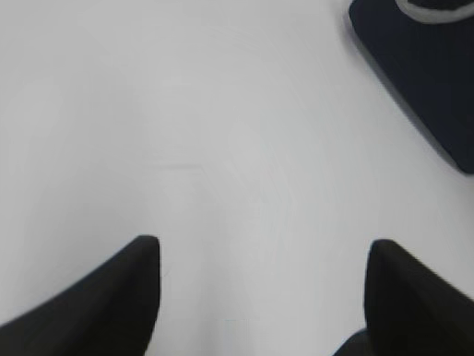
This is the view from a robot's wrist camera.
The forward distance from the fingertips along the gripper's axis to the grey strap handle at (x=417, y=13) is 13.3 in.
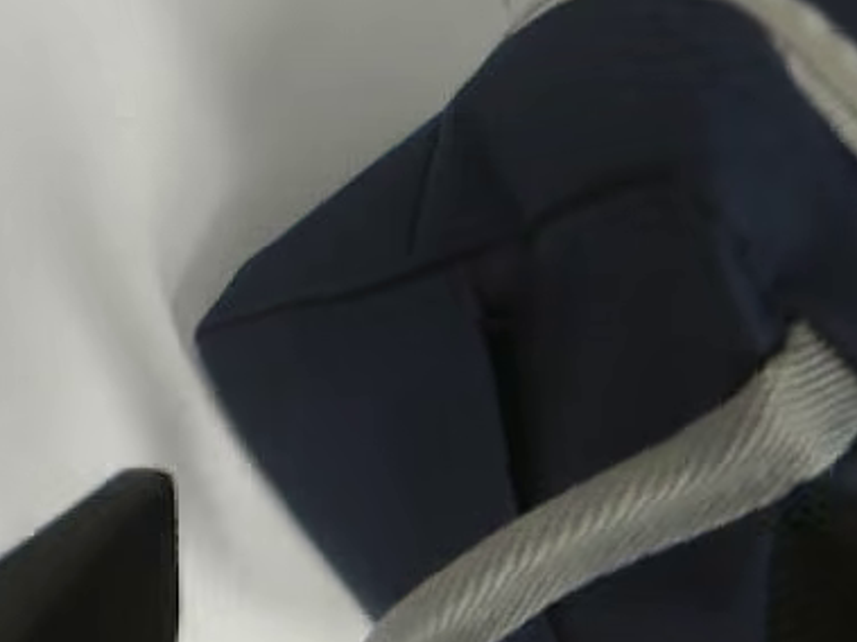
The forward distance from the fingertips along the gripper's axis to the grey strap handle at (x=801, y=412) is 2.2 in.
